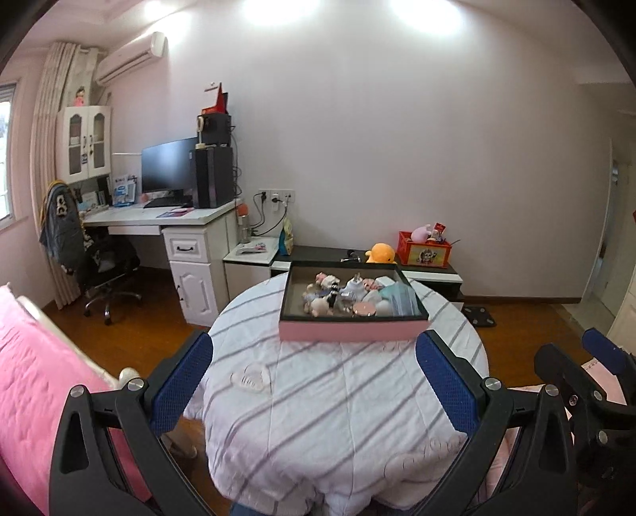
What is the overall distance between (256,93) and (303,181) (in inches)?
28.40

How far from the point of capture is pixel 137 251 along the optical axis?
194.5cm

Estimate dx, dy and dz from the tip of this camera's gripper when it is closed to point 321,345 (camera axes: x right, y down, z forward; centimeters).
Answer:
(1.7, 11.8, 29.8)

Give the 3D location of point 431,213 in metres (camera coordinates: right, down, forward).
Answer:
(0.835, -0.335, 1.547)

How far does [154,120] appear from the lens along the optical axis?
1.449m

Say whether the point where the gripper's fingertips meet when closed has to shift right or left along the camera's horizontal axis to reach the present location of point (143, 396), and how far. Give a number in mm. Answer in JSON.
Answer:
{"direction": "left", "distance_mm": 56}

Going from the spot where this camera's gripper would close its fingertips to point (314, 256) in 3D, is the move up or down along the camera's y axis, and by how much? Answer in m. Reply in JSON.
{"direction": "up", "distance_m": 0.066}

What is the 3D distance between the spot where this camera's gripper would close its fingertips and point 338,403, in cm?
25.0

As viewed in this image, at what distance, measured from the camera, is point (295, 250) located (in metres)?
1.642

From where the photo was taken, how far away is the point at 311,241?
1.717 meters

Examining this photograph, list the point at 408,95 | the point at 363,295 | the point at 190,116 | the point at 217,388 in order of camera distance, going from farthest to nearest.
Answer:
the point at 190,116 → the point at 408,95 → the point at 363,295 → the point at 217,388

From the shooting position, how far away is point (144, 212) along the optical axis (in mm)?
1390

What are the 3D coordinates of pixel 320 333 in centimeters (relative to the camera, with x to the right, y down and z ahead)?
(1.5, 13.0, 42.9)

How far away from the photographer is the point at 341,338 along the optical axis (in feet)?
1.422

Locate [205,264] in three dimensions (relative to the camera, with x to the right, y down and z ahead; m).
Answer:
(-0.590, 0.019, 1.267)

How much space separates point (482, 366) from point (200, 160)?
1516 millimetres

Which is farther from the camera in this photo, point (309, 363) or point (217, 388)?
point (309, 363)

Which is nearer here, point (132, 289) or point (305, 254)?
point (305, 254)

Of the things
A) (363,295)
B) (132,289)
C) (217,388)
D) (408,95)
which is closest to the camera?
(217,388)

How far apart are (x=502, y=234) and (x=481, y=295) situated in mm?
550

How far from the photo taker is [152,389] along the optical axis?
0.062 m

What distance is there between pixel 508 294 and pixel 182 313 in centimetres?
272.9

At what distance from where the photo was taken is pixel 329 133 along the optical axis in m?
1.421

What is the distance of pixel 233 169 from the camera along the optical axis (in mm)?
1557

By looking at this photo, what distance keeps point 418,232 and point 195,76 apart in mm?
1988

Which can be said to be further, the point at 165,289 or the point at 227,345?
the point at 165,289

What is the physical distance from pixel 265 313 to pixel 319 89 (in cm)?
147.9
